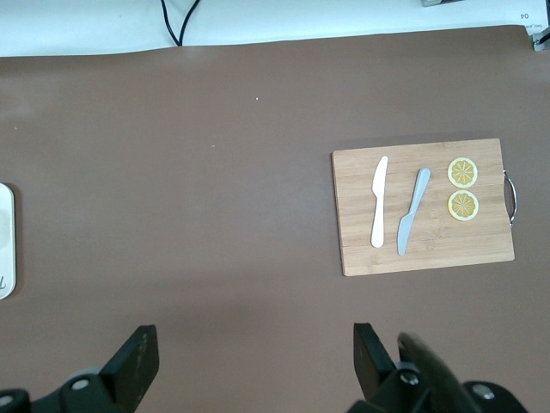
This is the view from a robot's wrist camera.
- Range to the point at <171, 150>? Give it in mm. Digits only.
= 640
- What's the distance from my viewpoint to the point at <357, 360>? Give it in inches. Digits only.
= 5.6
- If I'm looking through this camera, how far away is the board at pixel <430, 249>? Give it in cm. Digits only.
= 62.8
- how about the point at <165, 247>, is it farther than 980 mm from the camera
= No.
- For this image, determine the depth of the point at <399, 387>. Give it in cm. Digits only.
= 10.0
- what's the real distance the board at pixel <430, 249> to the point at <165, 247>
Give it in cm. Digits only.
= 50.2
